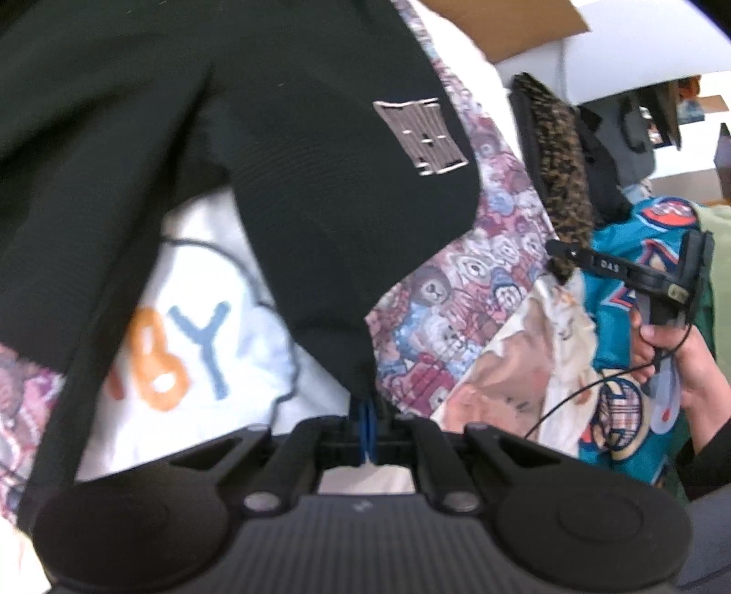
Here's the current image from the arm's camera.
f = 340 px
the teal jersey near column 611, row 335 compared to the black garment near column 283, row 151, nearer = The black garment
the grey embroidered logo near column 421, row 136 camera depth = 9 inches
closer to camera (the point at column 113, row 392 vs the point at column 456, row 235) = The point at column 113, row 392
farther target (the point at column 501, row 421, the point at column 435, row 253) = The point at column 501, row 421
